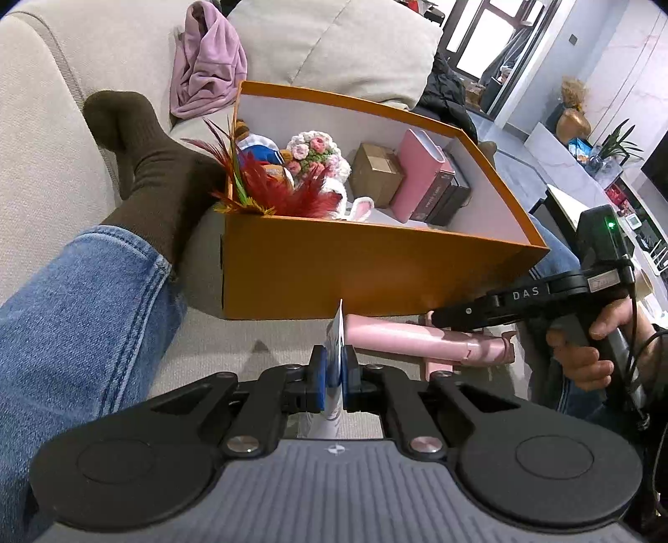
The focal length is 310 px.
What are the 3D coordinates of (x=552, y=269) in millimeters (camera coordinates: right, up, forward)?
(282, 13, 333)

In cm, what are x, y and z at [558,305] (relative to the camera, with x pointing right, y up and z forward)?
(17.3, -2.1, 19.5)

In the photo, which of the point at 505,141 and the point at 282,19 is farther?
the point at 505,141

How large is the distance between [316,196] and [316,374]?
6.51 inches

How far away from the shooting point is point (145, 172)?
26.7 centimetres

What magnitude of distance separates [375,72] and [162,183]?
43.1cm

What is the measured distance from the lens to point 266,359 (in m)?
0.243

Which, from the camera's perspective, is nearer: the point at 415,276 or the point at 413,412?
the point at 413,412

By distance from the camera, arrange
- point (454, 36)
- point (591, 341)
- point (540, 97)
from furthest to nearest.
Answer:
point (454, 36) → point (540, 97) → point (591, 341)

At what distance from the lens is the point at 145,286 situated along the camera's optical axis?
0.583 feet

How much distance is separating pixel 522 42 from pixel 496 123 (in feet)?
3.807

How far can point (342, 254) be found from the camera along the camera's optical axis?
0.204m

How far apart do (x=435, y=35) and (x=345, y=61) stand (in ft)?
1.058

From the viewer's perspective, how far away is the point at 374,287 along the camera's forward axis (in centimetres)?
24.7

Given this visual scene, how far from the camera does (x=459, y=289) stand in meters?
0.284

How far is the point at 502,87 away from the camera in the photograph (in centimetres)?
235.6

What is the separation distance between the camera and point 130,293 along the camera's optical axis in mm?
164

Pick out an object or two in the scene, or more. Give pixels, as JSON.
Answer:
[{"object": "tube", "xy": [336, 334]}]
